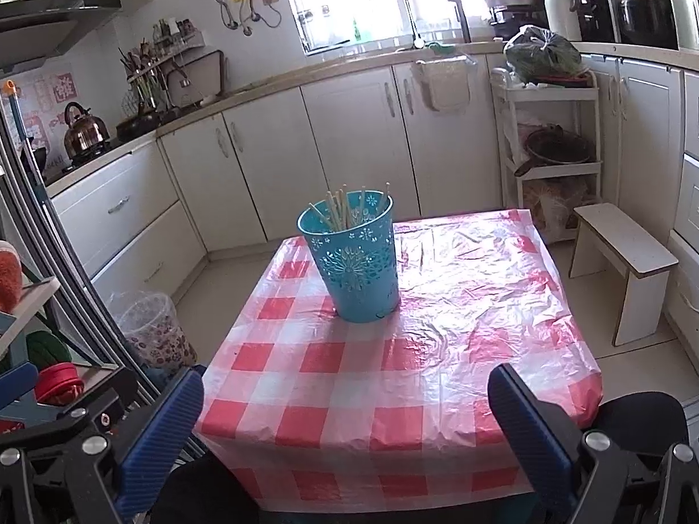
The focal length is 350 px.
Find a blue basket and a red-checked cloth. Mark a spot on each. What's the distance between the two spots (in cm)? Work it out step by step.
Blue basket: at (357, 260), depth ≈ 44.5 cm
Red-checked cloth: at (328, 414), depth ≈ 38.4 cm
Offset in the image plane ≈ 18.4 cm
Depth offset = 44.5 − 38.4 = 6.1 cm
Straight-line distance = √(offset in the image plane² + depth offset²) = √(18.4² + 6.1²) = 19.4 cm
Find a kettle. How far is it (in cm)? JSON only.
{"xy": [88, 131], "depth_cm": 121.5}
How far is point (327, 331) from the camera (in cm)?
51.4
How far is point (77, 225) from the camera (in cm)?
98.4
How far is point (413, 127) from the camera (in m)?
1.289
